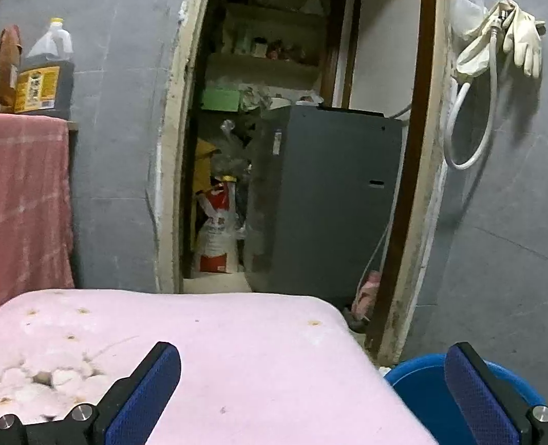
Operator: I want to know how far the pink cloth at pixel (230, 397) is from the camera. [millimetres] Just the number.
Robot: 223
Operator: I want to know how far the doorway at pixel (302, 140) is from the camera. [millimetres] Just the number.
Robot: 1092
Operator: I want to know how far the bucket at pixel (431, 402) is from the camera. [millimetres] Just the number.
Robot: 413
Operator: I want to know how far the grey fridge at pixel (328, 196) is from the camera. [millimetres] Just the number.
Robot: 1175
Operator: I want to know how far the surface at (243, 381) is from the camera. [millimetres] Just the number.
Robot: 243
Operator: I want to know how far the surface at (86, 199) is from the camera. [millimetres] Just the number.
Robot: 644
